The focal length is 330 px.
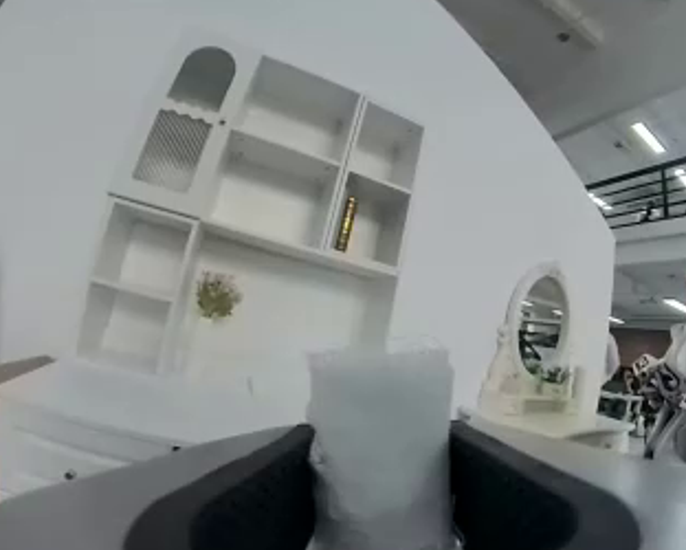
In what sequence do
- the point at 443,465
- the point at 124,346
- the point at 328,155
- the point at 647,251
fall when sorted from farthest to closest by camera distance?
1. the point at 647,251
2. the point at 328,155
3. the point at 124,346
4. the point at 443,465

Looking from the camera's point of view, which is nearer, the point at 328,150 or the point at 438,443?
the point at 438,443

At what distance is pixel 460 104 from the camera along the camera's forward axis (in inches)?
63.55

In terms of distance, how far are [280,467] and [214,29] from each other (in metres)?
1.668

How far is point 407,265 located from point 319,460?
1393 millimetres

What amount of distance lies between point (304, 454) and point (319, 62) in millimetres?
1620

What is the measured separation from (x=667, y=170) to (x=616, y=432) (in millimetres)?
4055

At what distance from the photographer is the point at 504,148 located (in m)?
1.707

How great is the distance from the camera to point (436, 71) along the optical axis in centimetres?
157.7

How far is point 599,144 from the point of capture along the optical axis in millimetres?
4611

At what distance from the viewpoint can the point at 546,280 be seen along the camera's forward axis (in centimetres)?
175.5

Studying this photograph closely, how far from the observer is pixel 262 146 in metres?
1.098

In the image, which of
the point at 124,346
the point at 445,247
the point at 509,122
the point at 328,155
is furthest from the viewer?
the point at 509,122

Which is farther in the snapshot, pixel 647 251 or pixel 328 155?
pixel 647 251

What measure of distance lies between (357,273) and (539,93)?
563.3cm

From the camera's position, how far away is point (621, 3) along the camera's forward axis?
303.5 centimetres

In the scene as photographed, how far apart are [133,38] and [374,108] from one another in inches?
42.00

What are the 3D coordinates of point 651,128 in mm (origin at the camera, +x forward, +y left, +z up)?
(3749, -4910, 2375)

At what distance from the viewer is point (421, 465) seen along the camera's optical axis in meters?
0.095

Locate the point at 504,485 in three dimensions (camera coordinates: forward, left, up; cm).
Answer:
(7.5, -4.2, -5.7)

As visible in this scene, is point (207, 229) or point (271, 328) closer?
point (207, 229)

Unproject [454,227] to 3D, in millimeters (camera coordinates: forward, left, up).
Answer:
(1548, -539, 232)

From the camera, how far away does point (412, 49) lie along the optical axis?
1531 millimetres
